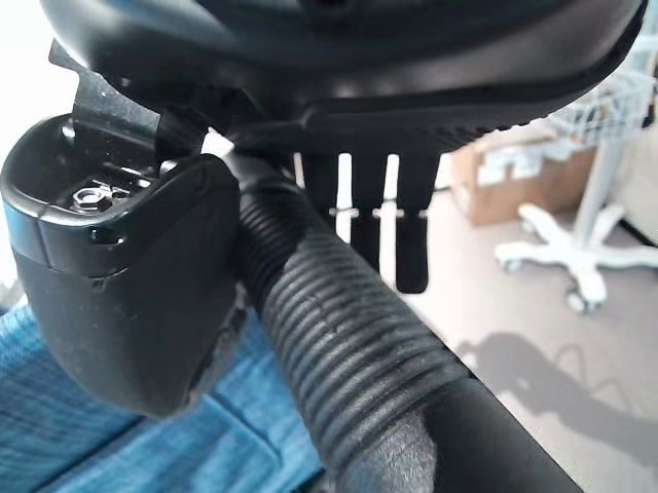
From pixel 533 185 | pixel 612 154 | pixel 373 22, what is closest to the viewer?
pixel 373 22

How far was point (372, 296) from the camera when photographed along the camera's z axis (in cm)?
6.4

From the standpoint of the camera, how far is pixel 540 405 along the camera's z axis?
707 millimetres

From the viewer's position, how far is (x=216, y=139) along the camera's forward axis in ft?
0.26

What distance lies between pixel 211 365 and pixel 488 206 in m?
1.25

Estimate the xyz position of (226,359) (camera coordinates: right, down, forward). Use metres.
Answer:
(-0.028, 0.029, 0.086)

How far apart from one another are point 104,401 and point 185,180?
5.4cm

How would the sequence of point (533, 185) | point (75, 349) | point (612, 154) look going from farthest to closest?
point (533, 185) > point (612, 154) > point (75, 349)

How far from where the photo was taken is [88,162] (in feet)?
0.21

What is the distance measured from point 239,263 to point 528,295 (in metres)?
1.03

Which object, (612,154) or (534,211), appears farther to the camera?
(534,211)

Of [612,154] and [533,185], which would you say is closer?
[612,154]

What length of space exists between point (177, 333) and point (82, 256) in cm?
2.6

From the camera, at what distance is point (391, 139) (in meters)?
0.07

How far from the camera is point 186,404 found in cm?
8.0

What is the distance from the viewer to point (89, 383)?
6.9 centimetres

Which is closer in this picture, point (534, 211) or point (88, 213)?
point (88, 213)

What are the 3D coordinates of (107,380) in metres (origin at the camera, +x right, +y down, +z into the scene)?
(-0.048, 0.027, 0.067)

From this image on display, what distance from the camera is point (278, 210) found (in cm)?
7.7

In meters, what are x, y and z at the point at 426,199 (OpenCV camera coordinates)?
(0.038, -0.022, 0.119)

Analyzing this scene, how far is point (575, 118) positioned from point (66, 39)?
2.867 ft

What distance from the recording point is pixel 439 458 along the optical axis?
0.04 m
